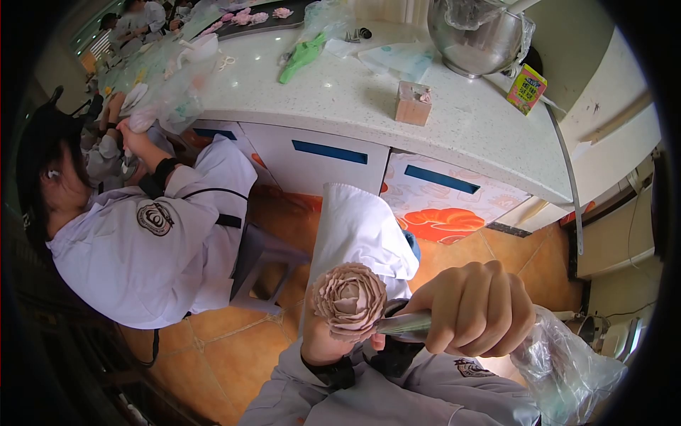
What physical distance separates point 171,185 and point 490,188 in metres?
0.759

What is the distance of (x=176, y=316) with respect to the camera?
355 millimetres

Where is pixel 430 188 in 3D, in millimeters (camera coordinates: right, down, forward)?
(276, -55, 598)

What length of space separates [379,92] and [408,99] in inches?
3.81

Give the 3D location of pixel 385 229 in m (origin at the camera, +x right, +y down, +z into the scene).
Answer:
(0.105, 0.047, 0.459)

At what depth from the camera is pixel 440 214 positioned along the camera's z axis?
0.738 meters

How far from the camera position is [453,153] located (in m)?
0.312

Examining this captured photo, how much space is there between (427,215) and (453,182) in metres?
0.264

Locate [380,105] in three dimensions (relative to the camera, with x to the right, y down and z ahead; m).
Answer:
(0.075, -0.174, 0.340)

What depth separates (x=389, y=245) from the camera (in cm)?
48.9

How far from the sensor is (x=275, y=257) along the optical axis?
2.560 feet

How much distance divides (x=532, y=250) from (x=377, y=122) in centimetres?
140.0

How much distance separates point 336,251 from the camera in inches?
15.56

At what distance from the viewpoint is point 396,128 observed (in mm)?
319

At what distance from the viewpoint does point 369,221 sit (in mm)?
409

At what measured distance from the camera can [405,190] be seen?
65.9cm
